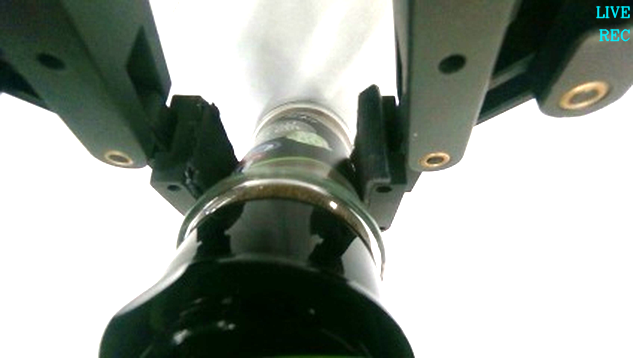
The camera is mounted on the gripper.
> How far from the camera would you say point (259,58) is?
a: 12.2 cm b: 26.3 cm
a
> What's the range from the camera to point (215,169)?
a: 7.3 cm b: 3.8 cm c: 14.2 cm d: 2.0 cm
a
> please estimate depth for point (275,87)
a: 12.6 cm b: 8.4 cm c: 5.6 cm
a
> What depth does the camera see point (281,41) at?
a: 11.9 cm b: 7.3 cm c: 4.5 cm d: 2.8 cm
a
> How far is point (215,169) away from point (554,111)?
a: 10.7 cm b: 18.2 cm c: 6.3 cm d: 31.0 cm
c
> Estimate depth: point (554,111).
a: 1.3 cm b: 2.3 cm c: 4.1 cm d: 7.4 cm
c
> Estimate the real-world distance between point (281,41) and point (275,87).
1.7 cm
